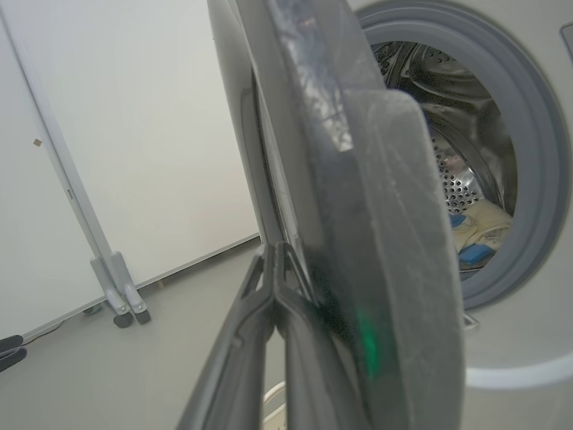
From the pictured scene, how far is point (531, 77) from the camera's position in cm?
17.9

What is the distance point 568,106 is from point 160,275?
1.312m

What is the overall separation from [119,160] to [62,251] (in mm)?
400

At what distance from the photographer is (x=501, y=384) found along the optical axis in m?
0.263

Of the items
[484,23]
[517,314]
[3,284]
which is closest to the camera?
[484,23]

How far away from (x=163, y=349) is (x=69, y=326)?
54.2 cm

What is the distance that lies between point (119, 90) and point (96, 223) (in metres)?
0.504

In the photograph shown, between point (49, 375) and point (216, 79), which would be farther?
point (216, 79)

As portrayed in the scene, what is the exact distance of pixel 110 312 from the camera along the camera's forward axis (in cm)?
114.0

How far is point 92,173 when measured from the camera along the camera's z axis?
1066mm

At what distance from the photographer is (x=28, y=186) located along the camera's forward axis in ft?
3.231

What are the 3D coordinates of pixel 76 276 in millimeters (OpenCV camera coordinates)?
(-815, 237, 1106)

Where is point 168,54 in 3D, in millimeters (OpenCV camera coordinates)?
(-449, -614, 1095)

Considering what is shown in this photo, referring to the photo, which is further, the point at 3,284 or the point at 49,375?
the point at 3,284

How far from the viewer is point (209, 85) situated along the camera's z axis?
46.40 inches

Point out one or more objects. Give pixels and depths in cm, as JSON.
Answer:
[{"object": "white washing machine", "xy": [554, 334], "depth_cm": 22.4}]

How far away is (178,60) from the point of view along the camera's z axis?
43.83 inches

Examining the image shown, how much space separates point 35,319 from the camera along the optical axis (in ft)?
3.443
